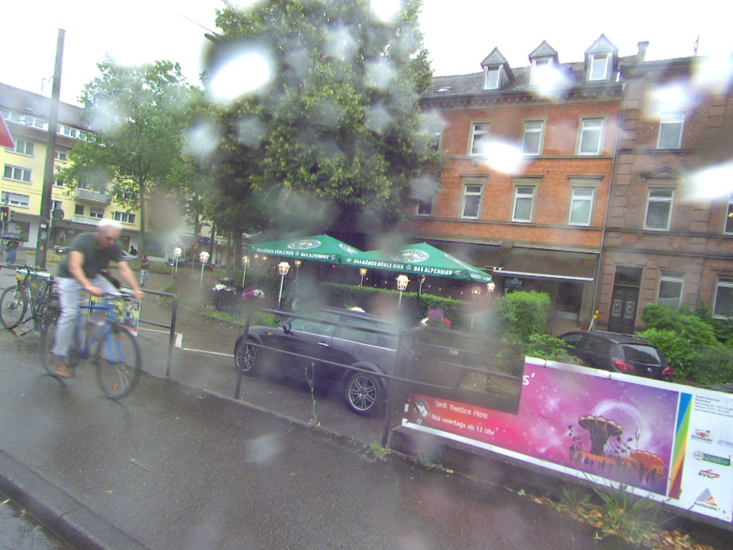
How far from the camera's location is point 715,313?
814 inches

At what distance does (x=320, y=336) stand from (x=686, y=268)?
20379mm

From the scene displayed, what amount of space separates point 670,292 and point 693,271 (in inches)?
61.7

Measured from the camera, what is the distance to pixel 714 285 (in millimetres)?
20414

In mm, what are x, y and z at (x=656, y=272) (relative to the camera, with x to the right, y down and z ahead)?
(13431, -129, 21358)

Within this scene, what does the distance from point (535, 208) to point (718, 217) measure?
25.1 ft

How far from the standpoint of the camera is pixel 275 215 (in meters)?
19.0

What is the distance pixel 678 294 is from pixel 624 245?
10.8ft

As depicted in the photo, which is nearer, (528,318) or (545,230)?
(528,318)

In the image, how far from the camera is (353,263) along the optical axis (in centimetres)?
1431

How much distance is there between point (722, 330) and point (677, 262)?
3.34m

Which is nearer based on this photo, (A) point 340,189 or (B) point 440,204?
(A) point 340,189

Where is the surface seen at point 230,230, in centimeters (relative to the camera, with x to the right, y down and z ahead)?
(-663, -209, 2185)

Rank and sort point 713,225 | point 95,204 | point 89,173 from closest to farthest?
point 713,225, point 89,173, point 95,204

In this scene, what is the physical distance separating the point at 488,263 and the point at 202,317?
1387cm

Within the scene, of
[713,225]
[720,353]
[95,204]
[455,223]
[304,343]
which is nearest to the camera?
[304,343]

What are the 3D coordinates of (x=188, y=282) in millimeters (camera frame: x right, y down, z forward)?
(-6995, 272, 17588)

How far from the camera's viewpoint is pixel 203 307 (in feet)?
54.5

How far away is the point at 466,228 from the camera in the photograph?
1014 inches

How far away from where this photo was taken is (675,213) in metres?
21.2

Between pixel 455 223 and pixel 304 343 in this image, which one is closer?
pixel 304 343

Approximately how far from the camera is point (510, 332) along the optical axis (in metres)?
12.5

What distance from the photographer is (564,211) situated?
23.5 metres
